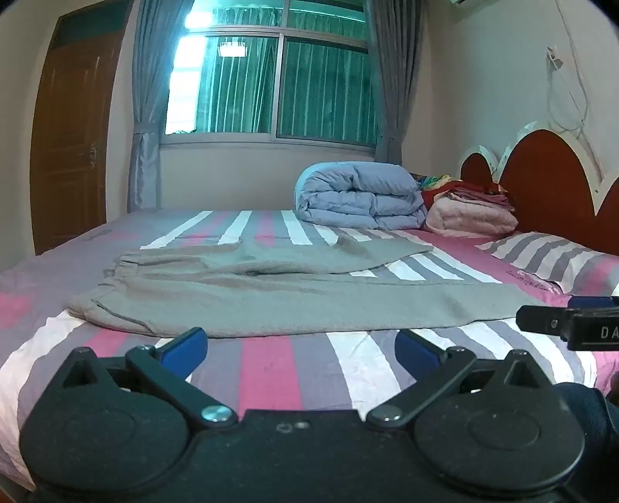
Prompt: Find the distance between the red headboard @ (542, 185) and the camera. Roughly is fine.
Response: 0.95 m

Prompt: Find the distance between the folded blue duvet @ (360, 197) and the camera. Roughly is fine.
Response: 1.13 m

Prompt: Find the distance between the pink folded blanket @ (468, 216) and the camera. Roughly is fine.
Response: 1.10 m

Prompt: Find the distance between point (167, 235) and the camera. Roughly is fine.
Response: 0.84 m

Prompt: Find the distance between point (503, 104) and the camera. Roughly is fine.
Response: 1.18 m

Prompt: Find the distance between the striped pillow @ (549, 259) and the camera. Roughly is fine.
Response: 0.67 m

